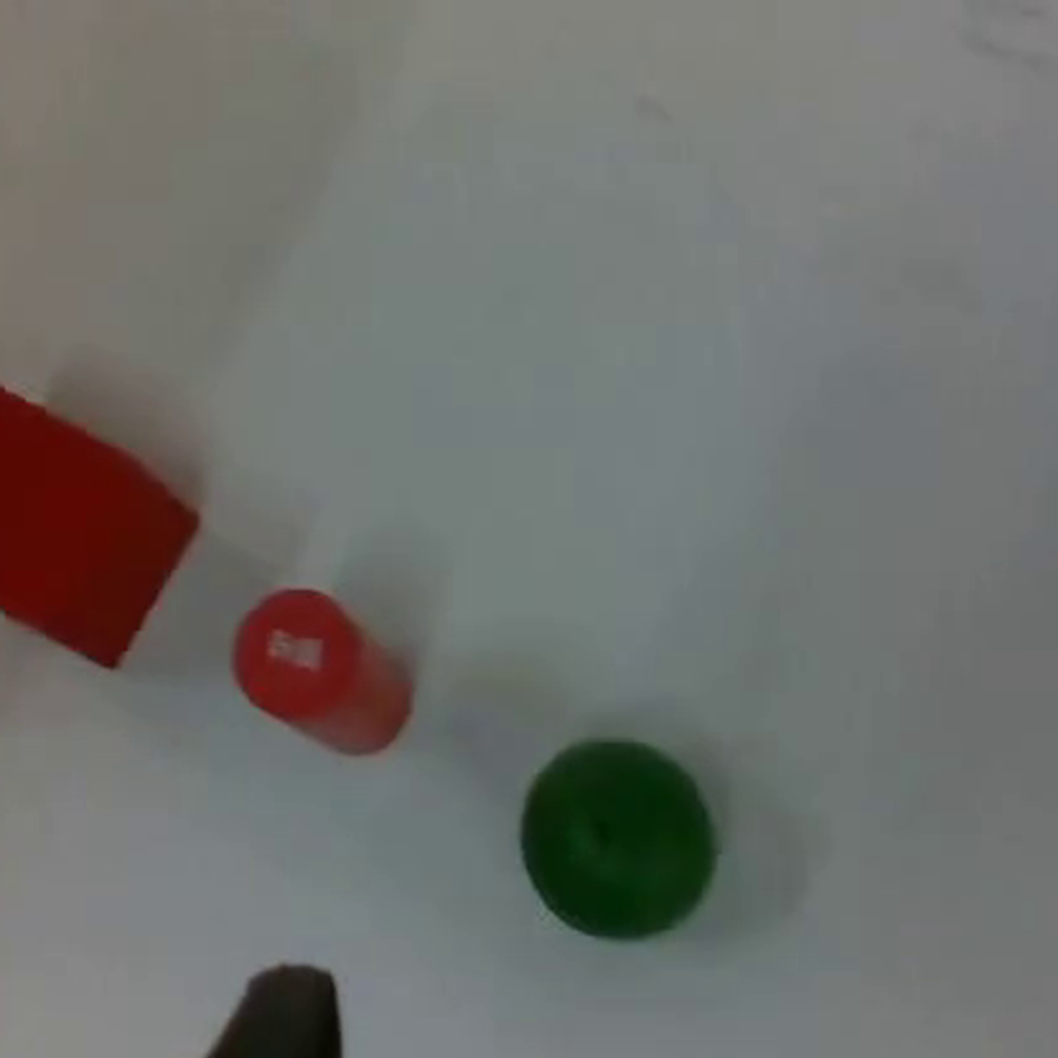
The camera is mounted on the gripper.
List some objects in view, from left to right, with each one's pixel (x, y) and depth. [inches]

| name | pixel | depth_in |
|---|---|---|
| red cylinder | [301, 659] | 13.0 |
| green ball | [619, 840] | 13.1 |

